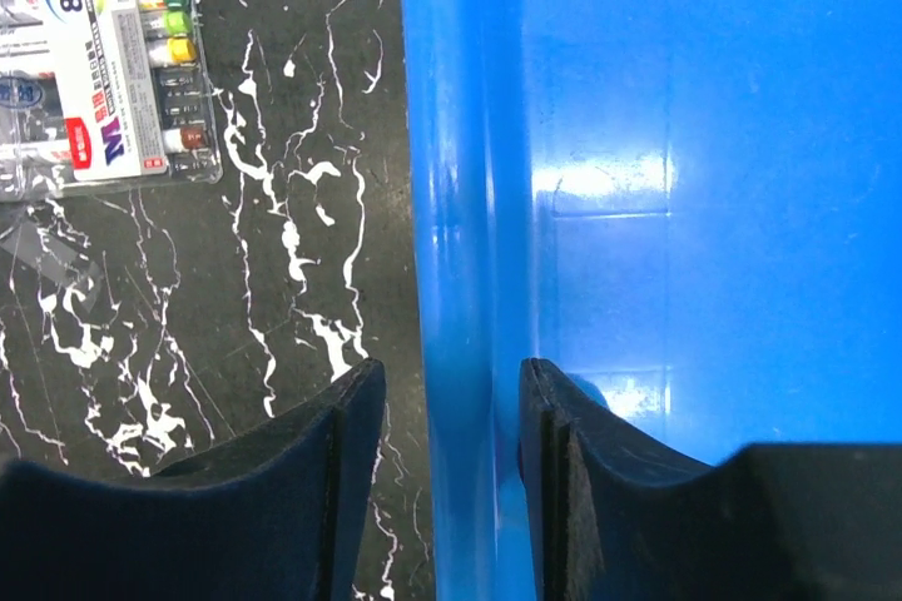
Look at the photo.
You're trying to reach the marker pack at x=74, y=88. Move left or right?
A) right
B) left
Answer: B
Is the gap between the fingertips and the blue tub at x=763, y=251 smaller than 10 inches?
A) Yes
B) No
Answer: A
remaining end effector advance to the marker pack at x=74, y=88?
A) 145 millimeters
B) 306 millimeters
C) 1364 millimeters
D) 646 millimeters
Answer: A
